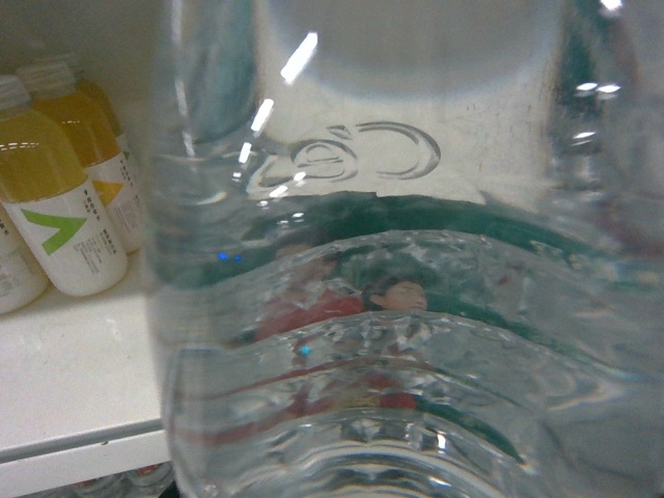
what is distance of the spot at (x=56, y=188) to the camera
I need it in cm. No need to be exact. Approximately 33 centimeters
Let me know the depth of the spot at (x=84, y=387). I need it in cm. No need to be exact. Approximately 30 centimeters
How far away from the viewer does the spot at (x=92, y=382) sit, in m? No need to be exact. Approximately 0.30 meters
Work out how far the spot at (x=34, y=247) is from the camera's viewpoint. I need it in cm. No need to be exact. Approximately 35 centimeters
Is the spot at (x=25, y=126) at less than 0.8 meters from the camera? Yes
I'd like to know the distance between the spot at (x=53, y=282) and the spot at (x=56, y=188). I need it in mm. Approximately 98 millimeters
